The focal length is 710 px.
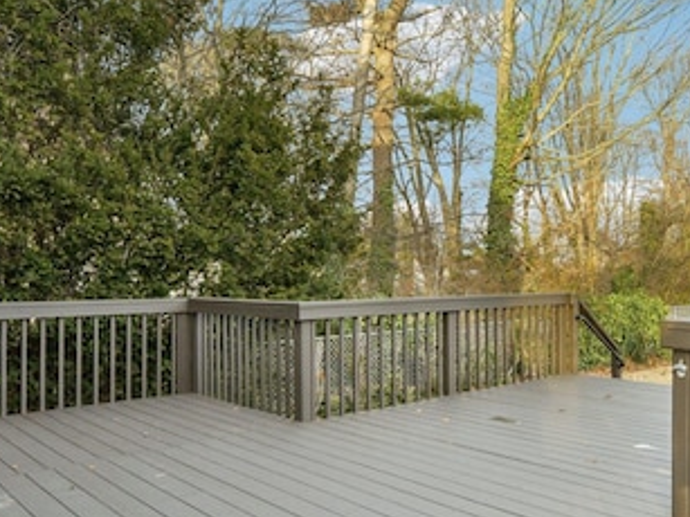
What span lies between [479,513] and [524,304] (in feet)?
11.7

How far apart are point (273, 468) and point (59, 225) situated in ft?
10.9

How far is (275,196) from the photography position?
7.04 m

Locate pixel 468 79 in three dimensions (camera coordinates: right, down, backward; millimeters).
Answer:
(2011, -2863, -11427)

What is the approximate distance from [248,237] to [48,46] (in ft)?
7.18

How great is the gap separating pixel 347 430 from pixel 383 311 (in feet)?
3.45

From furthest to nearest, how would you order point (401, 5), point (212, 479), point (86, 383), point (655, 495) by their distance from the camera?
point (401, 5), point (86, 383), point (212, 479), point (655, 495)

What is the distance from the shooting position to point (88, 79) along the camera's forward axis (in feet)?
21.2

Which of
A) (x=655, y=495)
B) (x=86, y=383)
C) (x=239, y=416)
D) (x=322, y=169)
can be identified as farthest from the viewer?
(x=322, y=169)

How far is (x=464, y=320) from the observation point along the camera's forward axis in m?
5.84

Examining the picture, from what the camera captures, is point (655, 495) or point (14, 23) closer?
point (655, 495)

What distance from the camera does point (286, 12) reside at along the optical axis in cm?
972

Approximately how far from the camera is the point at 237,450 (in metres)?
4.12

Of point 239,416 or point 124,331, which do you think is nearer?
point 239,416

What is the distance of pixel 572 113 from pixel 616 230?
1980mm

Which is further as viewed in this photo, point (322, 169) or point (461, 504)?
point (322, 169)

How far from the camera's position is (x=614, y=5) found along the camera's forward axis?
379 inches

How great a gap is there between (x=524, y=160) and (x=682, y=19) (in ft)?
9.97

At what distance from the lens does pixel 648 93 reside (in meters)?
10.8

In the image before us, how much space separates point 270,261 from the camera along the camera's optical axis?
23.2 feet

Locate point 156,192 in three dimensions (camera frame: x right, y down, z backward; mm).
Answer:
(-1585, -560, -6596)

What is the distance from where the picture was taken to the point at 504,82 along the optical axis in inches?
402

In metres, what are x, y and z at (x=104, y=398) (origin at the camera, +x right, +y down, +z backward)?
(-1.87, 1.13, -6.05)
